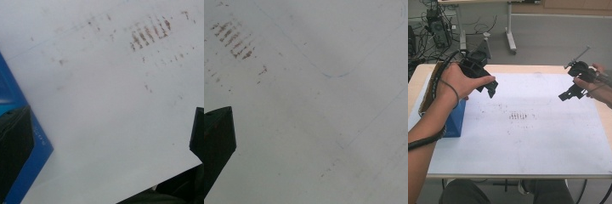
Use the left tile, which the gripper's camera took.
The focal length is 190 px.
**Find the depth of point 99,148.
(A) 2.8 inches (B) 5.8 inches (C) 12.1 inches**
C

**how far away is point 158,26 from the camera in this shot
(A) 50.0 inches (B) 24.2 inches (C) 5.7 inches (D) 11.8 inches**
D

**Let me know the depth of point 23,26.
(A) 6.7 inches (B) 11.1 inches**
B

